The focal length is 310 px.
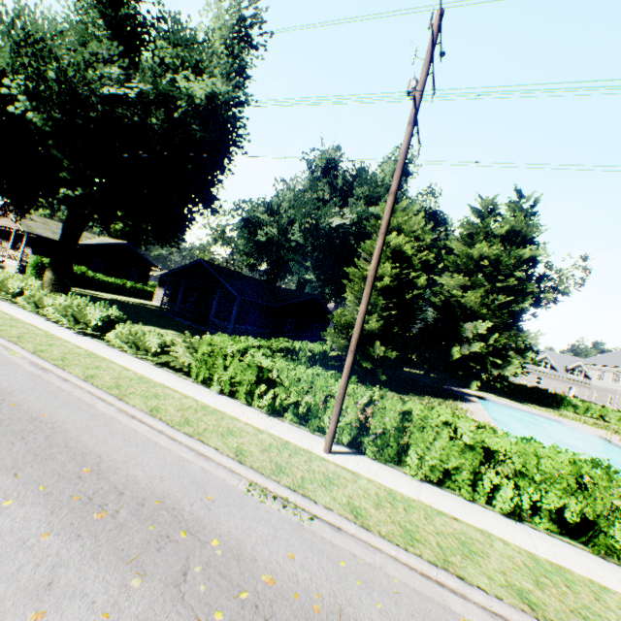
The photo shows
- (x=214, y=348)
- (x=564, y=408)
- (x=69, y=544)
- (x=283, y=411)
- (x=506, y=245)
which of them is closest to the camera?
(x=69, y=544)

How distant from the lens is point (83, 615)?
300 centimetres

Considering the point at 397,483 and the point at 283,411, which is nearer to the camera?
the point at 397,483

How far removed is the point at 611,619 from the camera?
4.67m

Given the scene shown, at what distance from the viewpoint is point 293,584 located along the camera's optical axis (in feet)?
13.0

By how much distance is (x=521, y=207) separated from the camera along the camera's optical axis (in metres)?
36.9

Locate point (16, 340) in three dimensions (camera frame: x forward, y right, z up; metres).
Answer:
(10.41, -9.87, -0.99)

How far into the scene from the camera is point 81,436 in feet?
19.8

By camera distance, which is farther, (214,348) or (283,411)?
(214,348)

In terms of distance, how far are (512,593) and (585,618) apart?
1025 millimetres

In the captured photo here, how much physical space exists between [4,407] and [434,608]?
8439mm

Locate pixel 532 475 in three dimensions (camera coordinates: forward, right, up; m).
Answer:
(7.05, 5.04, -3.76)

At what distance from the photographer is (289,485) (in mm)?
5996

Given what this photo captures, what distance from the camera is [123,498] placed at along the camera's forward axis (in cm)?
468

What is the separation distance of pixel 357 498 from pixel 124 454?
454 centimetres

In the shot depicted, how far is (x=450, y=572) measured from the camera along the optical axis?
15.6 ft

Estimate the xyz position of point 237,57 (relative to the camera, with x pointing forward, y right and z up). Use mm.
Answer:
(20062, -4733, 16332)

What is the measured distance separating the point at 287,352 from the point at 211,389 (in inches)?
211

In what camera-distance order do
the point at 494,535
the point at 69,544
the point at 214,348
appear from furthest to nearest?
1. the point at 214,348
2. the point at 494,535
3. the point at 69,544

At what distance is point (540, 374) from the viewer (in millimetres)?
57188

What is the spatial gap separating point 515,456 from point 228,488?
20.8 feet

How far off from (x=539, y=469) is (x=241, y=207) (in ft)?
137

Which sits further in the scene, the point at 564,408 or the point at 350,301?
the point at 564,408
